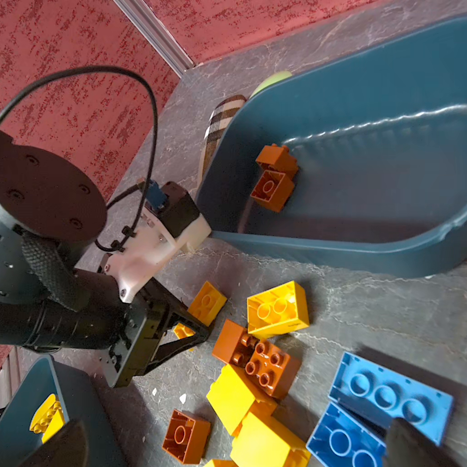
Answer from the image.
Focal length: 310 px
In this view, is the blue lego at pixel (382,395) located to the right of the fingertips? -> yes
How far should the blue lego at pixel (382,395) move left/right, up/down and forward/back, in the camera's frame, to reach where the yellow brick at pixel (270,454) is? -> left 6.9 cm; down 3.8 cm; forward 0.7 cm
